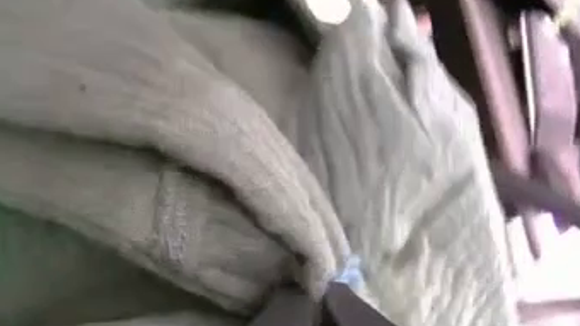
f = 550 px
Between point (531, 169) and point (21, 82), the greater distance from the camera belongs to point (531, 169).
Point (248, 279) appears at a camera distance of 10.5 cm.
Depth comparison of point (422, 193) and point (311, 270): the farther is point (422, 193).
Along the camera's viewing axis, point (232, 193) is 11.0 cm out.
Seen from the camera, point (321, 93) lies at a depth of 14.0 cm.
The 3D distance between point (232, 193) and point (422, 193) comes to 5.9 cm.
